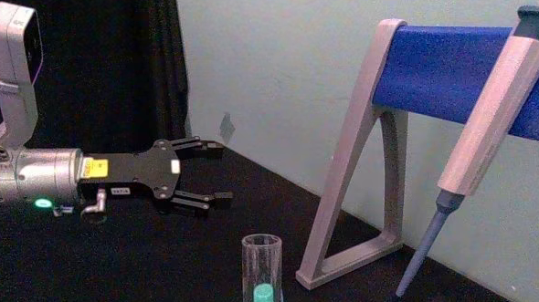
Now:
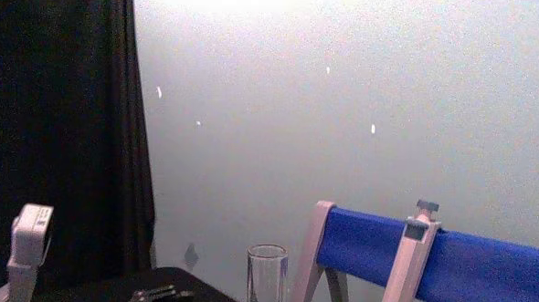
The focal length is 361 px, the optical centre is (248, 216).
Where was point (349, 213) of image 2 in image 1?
[424, 29]
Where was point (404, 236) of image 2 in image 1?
[511, 37]
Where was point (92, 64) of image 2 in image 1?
out of view
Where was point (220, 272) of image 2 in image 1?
[257, 141]
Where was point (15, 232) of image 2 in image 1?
out of view
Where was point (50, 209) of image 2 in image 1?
[31, 10]
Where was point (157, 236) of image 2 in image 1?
[191, 107]
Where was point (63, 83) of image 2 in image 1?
out of view
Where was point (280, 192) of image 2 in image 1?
[331, 34]
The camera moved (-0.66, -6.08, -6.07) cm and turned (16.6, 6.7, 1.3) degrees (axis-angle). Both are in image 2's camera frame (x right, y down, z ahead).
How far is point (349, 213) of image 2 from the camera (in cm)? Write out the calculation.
Same point in image 1: (424, 29)
Lens distortion: small
Corrected for the turn = (424, 29) rotated by (-16.6, -6.7, -1.3) degrees = (358, 150)
Disparity in y = 150 - 213 = -63 px
Pixels from centre = 150 - 216 = -66 px
Depth = (focal length * move down - pixels from centre * move ahead) / disparity = (361 * (-6.08) - (-66) * (-6.07)) / (-63) = (-2194.88 - 400.62) / (-63) = -2595.5 / (-63) = 41.2 cm
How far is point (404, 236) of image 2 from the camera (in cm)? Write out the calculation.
Same point in image 1: (511, 37)
Lens distortion: small
Corrected for the turn = (511, 37) rotated by (-16.6, -6.7, -1.3) degrees = (429, 157)
Disparity in y = 157 - 236 = -79 px
Pixels from centre = 157 - 216 = -59 px
Depth = (focal length * move down - pixels from centre * move ahead) / disparity = (361 * (-6.08) - (-59) * (-6.07)) / (-79) = (-2194.88 - 358.13) / (-79) = -2553.01 / (-79) = 32.3 cm
